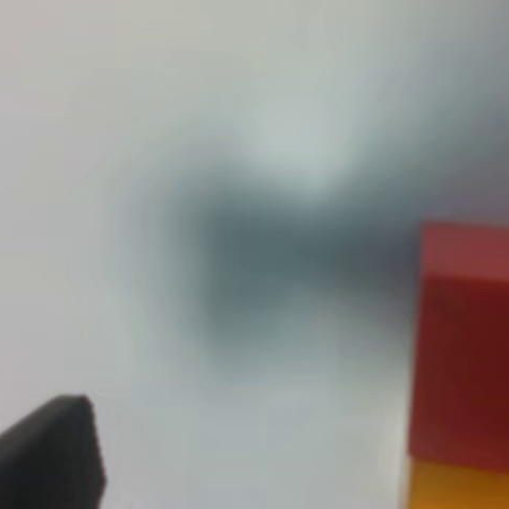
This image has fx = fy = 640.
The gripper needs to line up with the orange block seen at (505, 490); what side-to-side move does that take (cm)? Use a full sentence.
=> The side offset from the fingertips to the orange block seen at (505, 490) works out to 3.0 centimeters to the right.
